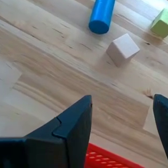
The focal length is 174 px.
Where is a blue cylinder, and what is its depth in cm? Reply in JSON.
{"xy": [102, 11], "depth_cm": 24.5}
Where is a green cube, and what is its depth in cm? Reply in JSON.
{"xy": [164, 23], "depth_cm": 27.6}
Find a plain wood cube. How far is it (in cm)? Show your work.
Pixel: (122, 50)
Edge pixels: (111, 59), (133, 41)
Apparent size = √((133 - 111)² + (59 - 41)²) = 28 px
Physical size ≈ 4.0 cm
Depth = focal length × physical size / apparent size = 174 × 4.0 / 28 = 24.9 cm
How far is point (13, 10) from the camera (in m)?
0.235
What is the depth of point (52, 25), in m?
0.245
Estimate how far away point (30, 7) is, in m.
0.245
